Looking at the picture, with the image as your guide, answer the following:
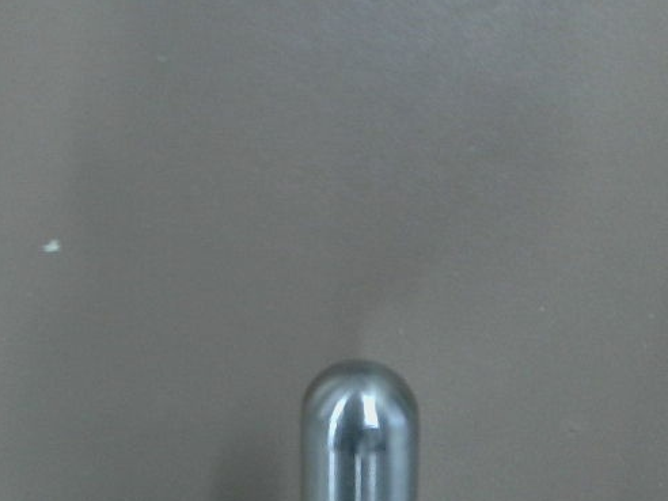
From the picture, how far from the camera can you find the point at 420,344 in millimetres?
231

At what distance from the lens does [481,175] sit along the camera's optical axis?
0.23 m

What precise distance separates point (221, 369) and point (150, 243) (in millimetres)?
53

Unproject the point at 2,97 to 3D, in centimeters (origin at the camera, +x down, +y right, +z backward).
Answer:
(-5.5, -11.9, -22.0)

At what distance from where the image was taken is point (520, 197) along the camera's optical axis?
228 mm

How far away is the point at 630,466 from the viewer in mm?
235

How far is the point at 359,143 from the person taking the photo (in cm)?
22.5

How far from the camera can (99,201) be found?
22.4 centimetres

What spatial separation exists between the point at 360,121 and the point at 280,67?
34 mm

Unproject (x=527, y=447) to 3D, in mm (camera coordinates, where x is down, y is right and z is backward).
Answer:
(73, 71, -234)

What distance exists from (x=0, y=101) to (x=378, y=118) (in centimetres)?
13.5

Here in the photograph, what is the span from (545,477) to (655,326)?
6.8 centimetres

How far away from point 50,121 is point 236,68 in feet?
0.23

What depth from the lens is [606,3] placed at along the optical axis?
224 mm

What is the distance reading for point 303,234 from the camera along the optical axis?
0.23 meters

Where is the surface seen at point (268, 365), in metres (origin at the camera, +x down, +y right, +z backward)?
(0.043, -0.024, -0.230)

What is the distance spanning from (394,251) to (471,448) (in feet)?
0.26

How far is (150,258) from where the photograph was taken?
22.6 cm
